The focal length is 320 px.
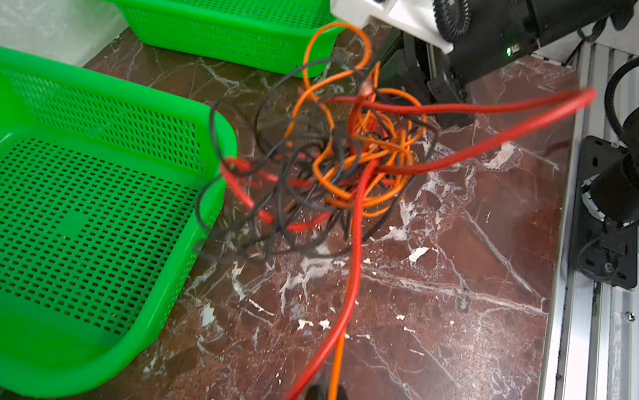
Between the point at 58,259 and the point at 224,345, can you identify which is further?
the point at 58,259

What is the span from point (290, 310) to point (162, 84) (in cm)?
37.0

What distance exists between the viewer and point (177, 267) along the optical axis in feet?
0.870

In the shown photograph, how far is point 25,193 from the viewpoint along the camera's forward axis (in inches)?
15.92

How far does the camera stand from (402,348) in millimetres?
326

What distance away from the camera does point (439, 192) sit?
0.416 metres

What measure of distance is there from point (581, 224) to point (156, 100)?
50.3cm

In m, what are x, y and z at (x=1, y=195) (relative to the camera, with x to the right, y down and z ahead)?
(-0.378, -0.004, 0.400)

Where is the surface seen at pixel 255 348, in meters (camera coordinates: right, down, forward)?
(-0.065, 0.142, 0.326)

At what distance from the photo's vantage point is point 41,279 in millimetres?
356

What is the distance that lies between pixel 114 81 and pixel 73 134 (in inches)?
5.07

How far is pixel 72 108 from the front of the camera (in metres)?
0.402

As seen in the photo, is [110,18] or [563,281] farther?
[110,18]

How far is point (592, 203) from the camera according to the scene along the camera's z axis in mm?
387

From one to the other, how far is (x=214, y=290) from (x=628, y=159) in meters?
0.473

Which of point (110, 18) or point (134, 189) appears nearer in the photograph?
point (134, 189)

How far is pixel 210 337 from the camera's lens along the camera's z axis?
33.1cm

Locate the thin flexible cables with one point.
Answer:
(343, 164)
